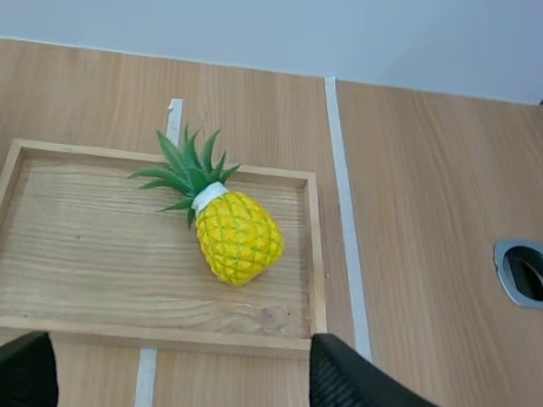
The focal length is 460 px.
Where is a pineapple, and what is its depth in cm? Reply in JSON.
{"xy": [240, 238], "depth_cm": 31.7}
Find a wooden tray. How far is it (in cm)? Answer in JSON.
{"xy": [78, 258], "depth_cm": 35.2}
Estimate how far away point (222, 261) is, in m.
0.321
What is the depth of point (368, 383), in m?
0.085
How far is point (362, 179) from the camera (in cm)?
44.1
